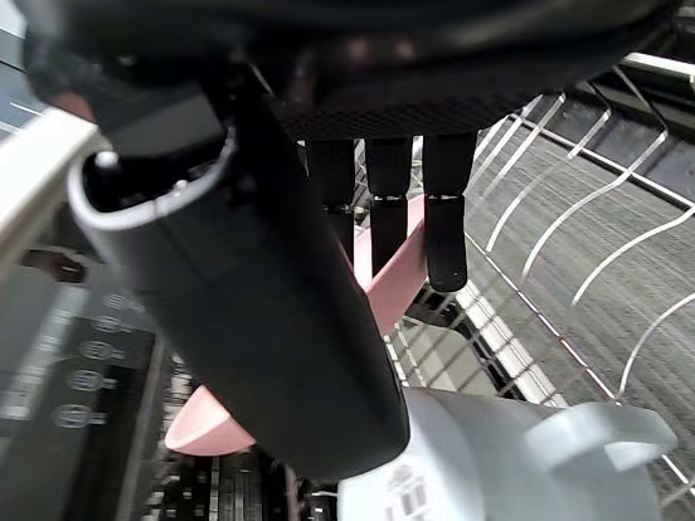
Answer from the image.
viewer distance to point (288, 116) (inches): 3.0
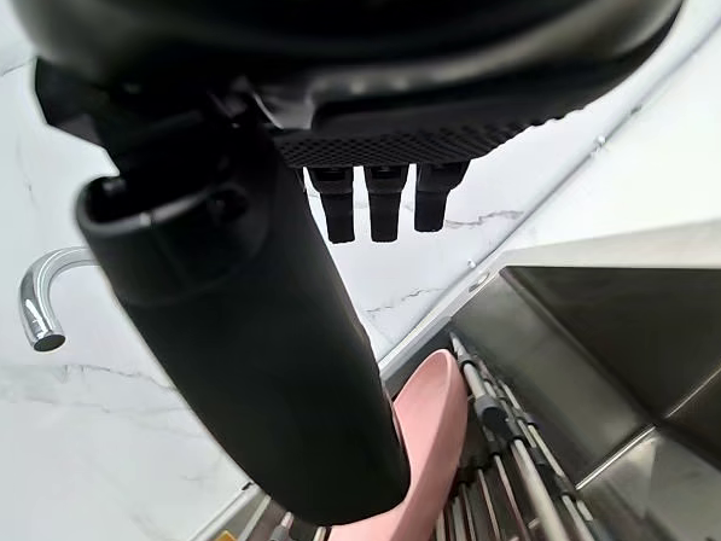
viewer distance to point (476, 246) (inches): 19.2
